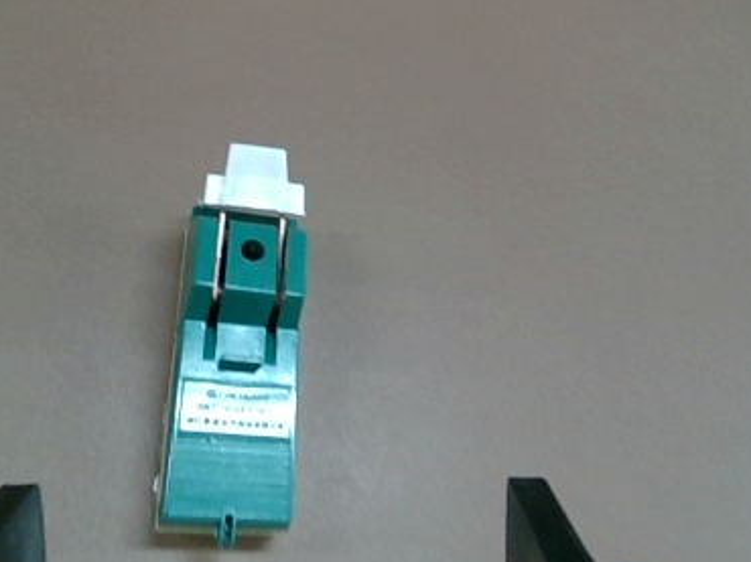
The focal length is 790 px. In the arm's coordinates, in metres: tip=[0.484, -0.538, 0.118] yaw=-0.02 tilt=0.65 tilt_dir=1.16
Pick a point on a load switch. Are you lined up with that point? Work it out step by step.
Load switch: pixel (242, 356)
Spot straight below the gripper: (202, 554)
Gap right in the picture: about 0.007 m
Gap up in the picture: about 0.060 m
Picture right, in the arm's axes = (cos(yaw), sin(yaw)) = (cos(-0.02), sin(-0.02)) = (1.000, -0.020)
Picture up, in the arm's axes = (-sin(yaw), cos(yaw)) = (0.020, 1.000)
Move = gap right * picture right + gap up * picture up = 0.007 * (1.000, -0.020) + 0.060 * (0.020, 1.000) = (0.008, 0.060) m
New position = tip + move = (0.484, -0.538) + (0.008, 0.060) = (0.492, -0.478) m
Distance to move = sqrt(0.008^2 + 0.060^2) = 0.061 m
Lined up (within 0.02 m)? 0.061 >= 0.02, so no
